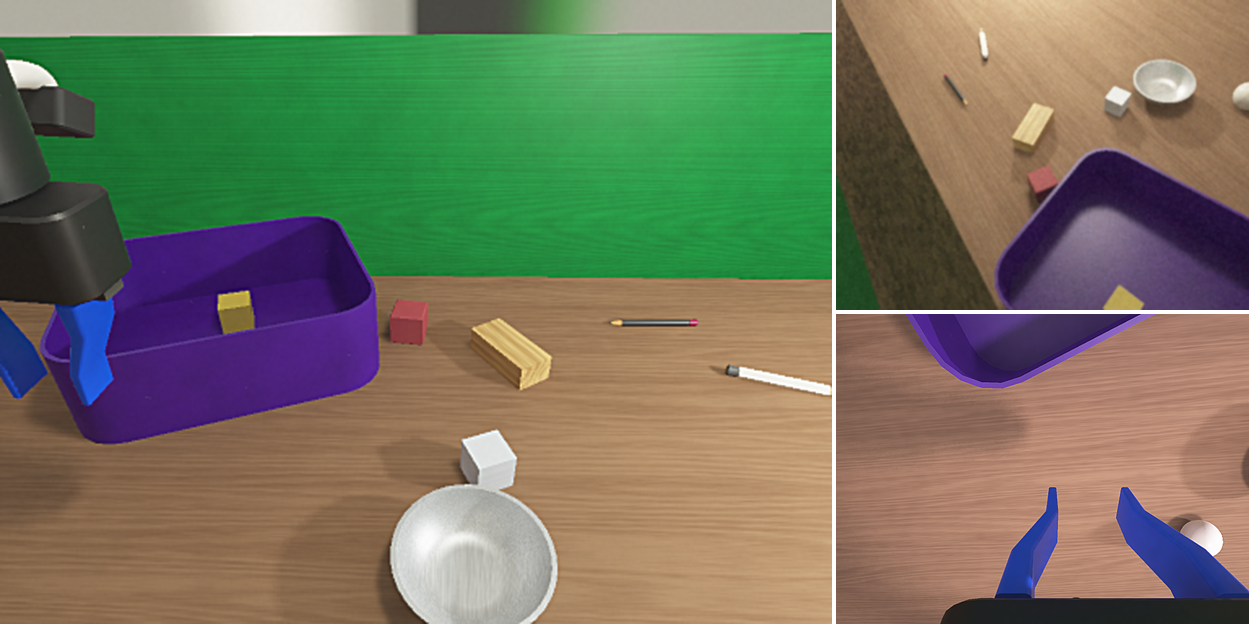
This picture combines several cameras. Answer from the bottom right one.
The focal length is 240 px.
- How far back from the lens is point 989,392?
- ~9.4 in
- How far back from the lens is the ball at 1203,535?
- ~10.7 in
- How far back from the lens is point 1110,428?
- ~10.0 in
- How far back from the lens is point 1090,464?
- ~10.7 in
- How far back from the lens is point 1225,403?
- ~9.4 in
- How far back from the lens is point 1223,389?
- ~9.2 in
